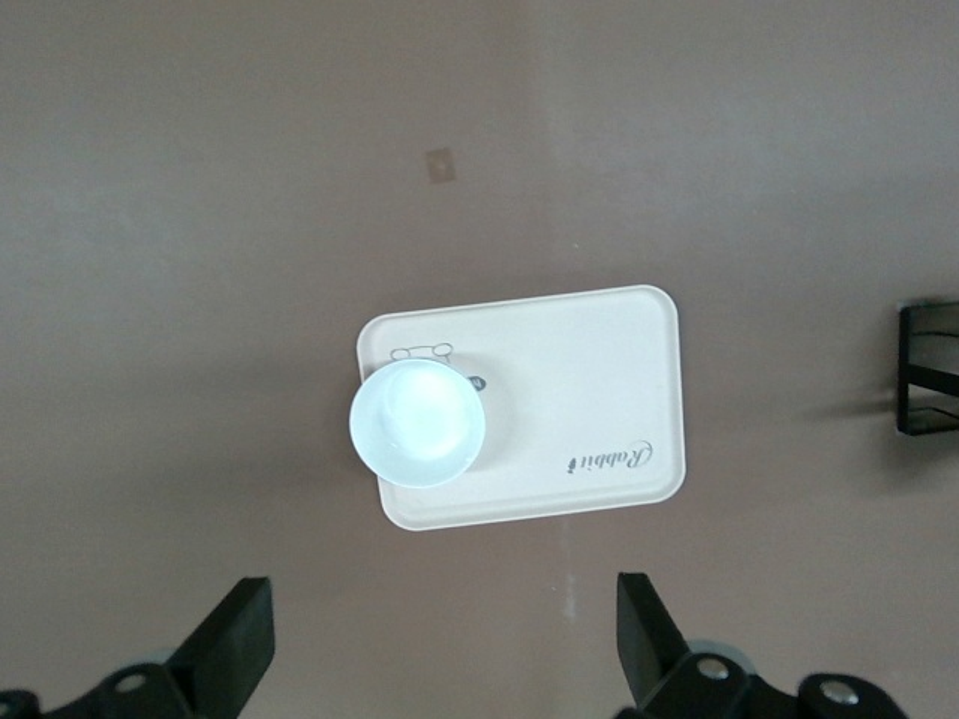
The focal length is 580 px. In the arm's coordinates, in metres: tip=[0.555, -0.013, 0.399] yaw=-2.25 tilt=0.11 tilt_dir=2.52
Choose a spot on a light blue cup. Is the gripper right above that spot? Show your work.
Light blue cup: at (417, 420)
Spot straight below the gripper: (470, 346)
Error right in the picture ≈ -0.053 m
Error up in the picture ≈ -0.067 m
Picture right, in the arm's axes = (cos(yaw), sin(yaw)) = (cos(-2.25), sin(-2.25)) = (-0.628, -0.778)
Picture up, in the arm's axes = (-sin(yaw), cos(yaw)) = (0.778, -0.628)
Move = error right · picture right + error up · picture up = -0.053 · (-0.628, -0.778) + (-0.067) · (0.778, -0.628) = (-0.019, 0.083) m
New position = tip + move = (0.555, -0.013) + (-0.019, 0.083) = (0.536, 0.070) m
Distance to move = √((-0.019)² + 0.083²) = 0.085 m
Lined up (within 0.02 m)? 0.085 ≥ 0.02, so no
